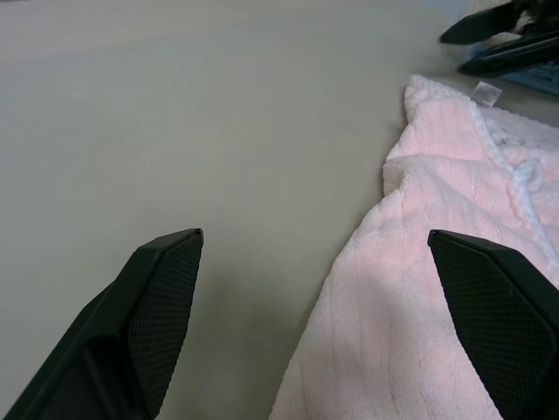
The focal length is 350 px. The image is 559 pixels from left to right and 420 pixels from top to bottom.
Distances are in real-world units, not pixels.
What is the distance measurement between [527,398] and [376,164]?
19.6 centimetres

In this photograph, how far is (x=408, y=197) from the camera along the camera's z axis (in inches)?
7.49

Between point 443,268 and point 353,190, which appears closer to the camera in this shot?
point 443,268

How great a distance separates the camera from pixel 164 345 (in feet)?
0.238

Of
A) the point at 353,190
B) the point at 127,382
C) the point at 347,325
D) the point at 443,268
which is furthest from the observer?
the point at 353,190

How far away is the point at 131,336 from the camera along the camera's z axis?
60 mm

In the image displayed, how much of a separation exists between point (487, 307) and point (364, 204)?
0.458 ft

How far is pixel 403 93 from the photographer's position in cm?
32.2

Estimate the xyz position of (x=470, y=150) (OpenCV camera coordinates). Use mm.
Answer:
(132, -42, 238)

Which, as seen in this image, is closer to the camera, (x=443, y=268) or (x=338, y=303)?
(x=443, y=268)

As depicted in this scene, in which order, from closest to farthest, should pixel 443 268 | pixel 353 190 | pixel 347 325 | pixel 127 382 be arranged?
1. pixel 127 382
2. pixel 443 268
3. pixel 347 325
4. pixel 353 190

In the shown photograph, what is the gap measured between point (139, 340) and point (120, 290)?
1.0cm

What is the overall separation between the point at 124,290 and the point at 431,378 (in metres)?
0.117

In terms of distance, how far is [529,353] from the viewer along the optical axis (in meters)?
0.062

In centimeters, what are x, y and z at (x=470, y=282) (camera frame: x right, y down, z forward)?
(4.5, 1.7, 8.2)

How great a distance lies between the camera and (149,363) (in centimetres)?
6.6

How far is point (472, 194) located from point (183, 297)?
0.187m

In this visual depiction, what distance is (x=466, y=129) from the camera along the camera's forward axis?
0.248 metres

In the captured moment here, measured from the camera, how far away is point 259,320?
0.479 ft

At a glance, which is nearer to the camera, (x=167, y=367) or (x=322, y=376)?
(x=167, y=367)

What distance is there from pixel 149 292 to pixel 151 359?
1.3 cm

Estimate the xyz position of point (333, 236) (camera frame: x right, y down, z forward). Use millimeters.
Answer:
(29, 14, 188)

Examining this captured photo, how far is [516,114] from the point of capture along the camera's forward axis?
310 mm
